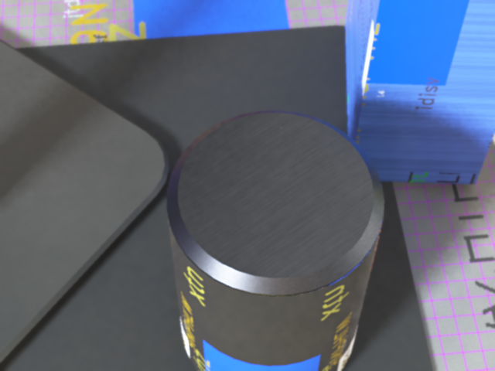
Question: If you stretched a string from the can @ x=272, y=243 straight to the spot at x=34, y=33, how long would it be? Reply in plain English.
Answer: Looks like 25.2 centimeters.

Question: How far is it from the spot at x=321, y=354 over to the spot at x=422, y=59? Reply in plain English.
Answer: Approximately 12.3 centimeters.

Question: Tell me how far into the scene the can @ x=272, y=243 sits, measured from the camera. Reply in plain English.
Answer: That's 31.2 centimeters.

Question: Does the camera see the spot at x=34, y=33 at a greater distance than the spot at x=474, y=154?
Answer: Yes.

